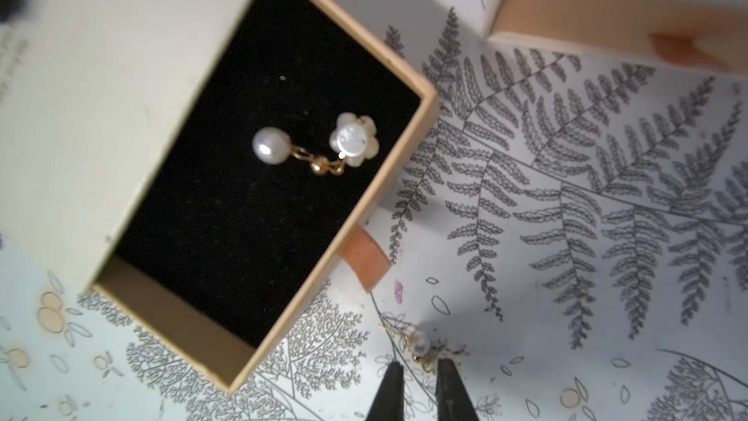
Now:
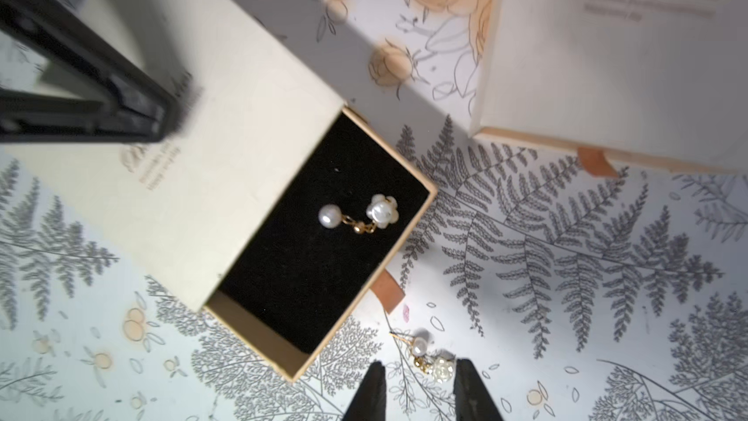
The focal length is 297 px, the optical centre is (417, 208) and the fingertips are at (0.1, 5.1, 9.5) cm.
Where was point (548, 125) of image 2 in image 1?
out of view
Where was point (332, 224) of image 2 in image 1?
[275, 157]
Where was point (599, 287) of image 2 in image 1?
[664, 252]
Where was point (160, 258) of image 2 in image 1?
[19, 215]
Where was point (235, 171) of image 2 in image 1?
[116, 75]
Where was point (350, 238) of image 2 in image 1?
[309, 183]
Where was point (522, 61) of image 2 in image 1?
out of view
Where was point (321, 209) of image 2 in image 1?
[256, 134]
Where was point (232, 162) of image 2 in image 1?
[111, 60]
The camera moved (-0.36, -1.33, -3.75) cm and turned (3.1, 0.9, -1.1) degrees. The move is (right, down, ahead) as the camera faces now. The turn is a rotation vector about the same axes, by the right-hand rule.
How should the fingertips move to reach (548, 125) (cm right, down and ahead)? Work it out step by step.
In image 1: out of view, so can't triangulate
Depth by eye ≈ 9.7 cm
Right of the camera ≈ 4.3 cm
Down from the camera ≈ -2.5 cm
Offset = (right, down, depth) - fingertips = (4.3, -2.5, 9.7) - (0.1, 5.1, 9.5) = (4.2, -7.6, 0.2) cm
Is that point where the fingertips would close? no
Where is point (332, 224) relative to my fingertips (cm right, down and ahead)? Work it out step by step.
In image 1: (275, 157)
Lens distortion: small
With the camera's turn undone = (275, 157) rotated by (-3.1, -0.9, 1.1) degrees = (271, 170)
Disparity in x = 271 - 332 = -61 px
Pixels from centre = 271 - 417 = -146 px
Depth = (focal length · move right - pixels from centre · move ahead) / disparity = (297 · (-0.36) - (-146) · (-3.75)) / (-61) = (-106.92 - 547.5) / (-61) = -654.42 / (-61) = 10.7 cm
Right of the camera = (x - centre x) · depth / focal length = (332 - 417) · 10.7 / 297 = -3.1 cm
Down from the camera = (y - centre y) · depth / focal length = (224 - 208) · 10.7 / 297 = 0.6 cm
Offset = (right, down, depth) - fingertips = (-3.1, 0.6, 10.7) - (0.1, 5.1, 9.5) = (-3.2, -4.5, 1.2) cm
Is that point where the fingertips would close? no
